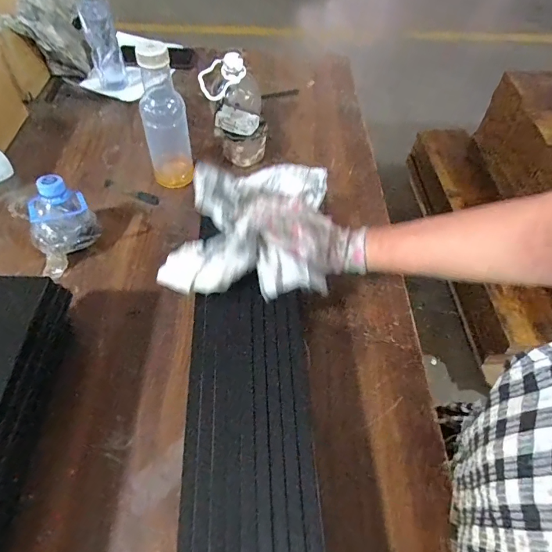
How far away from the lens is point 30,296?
0.407m

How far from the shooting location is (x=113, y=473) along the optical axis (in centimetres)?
41.4

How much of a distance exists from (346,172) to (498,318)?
753 millimetres

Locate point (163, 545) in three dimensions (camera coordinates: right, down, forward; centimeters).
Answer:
(-10.5, 25.2, 37.9)

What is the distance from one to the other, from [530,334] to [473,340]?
177 millimetres

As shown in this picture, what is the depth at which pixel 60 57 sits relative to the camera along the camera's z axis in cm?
75.8

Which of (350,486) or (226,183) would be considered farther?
(226,183)

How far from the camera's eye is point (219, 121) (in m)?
0.659

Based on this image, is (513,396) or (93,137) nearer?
(513,396)

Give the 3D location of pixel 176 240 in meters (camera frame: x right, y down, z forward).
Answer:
(-0.145, -0.051, 0.592)

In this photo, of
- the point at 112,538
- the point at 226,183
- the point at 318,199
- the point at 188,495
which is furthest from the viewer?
the point at 318,199

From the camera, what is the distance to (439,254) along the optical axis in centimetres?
42.3

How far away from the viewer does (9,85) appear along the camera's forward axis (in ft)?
2.203

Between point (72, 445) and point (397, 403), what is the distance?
1.173ft

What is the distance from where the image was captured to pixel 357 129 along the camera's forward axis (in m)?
0.748

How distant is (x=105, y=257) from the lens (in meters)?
0.567

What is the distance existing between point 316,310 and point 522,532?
34.2 centimetres

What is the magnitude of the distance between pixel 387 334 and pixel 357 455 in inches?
6.20

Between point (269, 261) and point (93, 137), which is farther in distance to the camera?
point (93, 137)

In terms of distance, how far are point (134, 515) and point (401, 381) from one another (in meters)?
0.320

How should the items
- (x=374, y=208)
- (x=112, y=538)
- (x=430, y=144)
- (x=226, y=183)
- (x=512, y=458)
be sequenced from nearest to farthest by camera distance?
(x=512, y=458)
(x=112, y=538)
(x=226, y=183)
(x=374, y=208)
(x=430, y=144)

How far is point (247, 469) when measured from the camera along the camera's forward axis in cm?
34.7

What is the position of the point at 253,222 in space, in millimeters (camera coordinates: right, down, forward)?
(-26, -60, 459)
